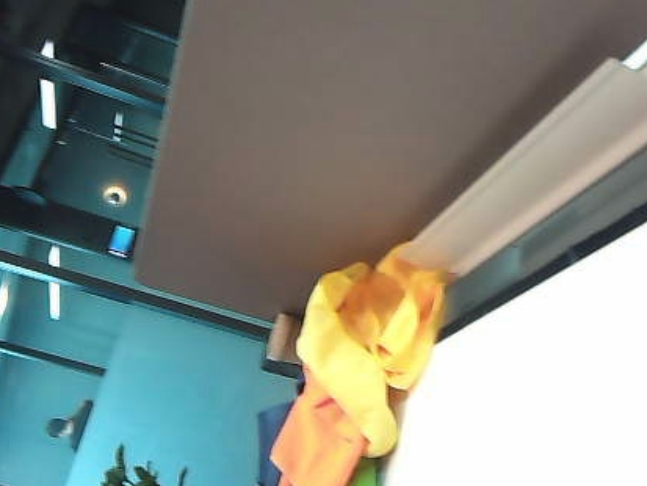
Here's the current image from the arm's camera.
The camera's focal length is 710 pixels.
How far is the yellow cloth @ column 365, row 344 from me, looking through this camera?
Depth: 79.5 cm.
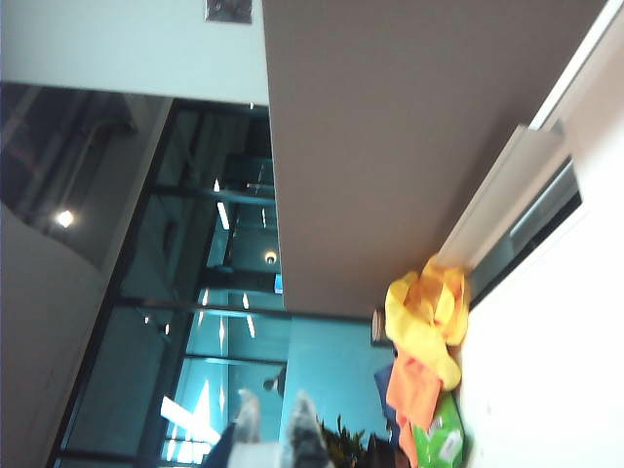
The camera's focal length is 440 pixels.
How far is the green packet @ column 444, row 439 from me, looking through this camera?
Depth: 68.9 cm.
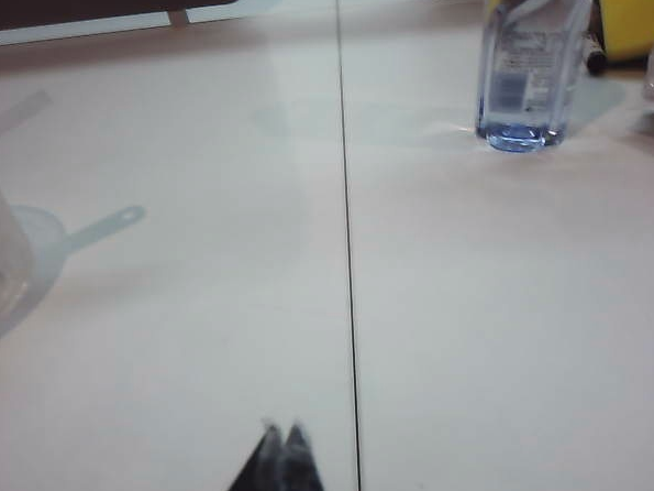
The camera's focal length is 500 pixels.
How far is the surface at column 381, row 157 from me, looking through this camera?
Depth: 36.5 cm.
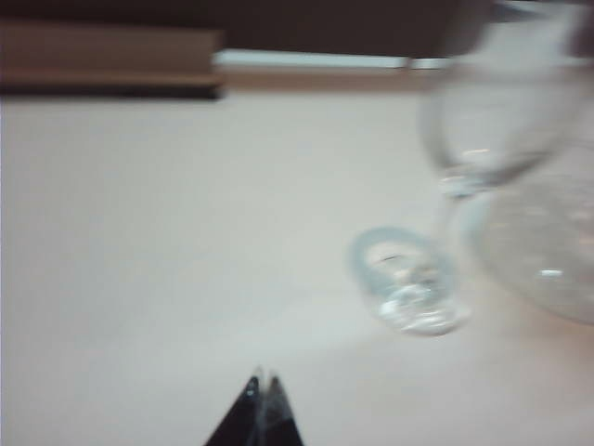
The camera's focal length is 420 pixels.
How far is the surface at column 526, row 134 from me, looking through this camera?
Depth: 20.3 cm.
